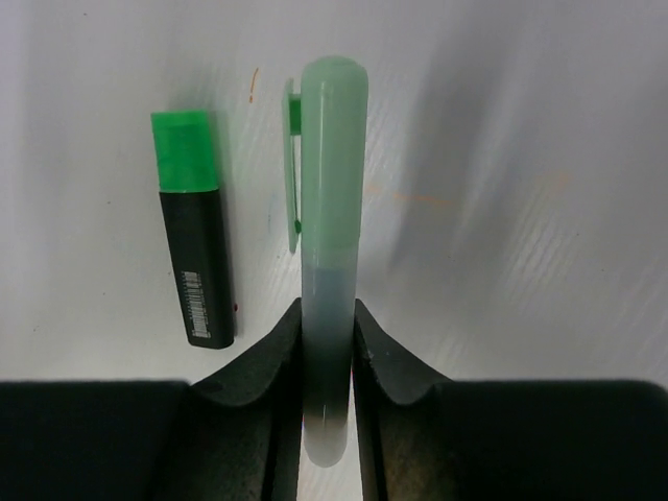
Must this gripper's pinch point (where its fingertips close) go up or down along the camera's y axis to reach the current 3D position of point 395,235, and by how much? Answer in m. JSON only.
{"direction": "up", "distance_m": 0.027}

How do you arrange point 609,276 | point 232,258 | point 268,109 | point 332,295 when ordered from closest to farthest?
point 332,295
point 609,276
point 268,109
point 232,258

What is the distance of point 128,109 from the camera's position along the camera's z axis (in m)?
0.184

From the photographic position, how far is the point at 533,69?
0.129 meters

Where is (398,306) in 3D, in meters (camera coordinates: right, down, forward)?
(0.026, 0.022, 0.164)

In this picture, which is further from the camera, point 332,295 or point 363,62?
point 363,62

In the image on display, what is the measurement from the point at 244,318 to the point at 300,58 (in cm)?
11.5

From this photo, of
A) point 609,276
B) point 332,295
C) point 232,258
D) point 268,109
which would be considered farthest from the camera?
point 232,258

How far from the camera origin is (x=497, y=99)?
13.5cm

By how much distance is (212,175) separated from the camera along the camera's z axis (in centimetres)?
16.9

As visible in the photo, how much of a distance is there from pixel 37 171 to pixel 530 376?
0.254m

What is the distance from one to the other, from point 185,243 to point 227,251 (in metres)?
0.019

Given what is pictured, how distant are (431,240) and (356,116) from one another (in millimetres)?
84

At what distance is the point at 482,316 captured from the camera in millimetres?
154

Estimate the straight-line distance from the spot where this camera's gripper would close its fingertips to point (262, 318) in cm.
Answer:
5.0

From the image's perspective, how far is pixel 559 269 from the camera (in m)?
0.141

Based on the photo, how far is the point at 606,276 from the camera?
13.7 centimetres

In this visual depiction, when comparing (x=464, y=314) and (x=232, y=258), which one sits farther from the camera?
(x=232, y=258)

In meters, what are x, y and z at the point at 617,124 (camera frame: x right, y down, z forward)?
(0.089, -0.040, 0.126)

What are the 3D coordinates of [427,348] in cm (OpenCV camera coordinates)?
(3.8, 3.9, 16.4)

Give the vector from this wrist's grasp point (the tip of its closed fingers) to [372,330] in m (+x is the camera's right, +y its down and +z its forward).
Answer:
(0.013, 0.001, -0.037)

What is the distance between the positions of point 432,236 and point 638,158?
6.8 cm

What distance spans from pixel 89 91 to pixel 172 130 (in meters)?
0.062

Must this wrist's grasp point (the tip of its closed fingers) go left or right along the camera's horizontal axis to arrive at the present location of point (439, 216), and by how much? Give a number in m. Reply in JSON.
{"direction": "right", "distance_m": 0.042}

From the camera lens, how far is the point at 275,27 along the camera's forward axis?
15.3cm

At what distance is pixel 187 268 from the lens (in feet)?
0.585

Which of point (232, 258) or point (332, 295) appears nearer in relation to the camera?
point (332, 295)
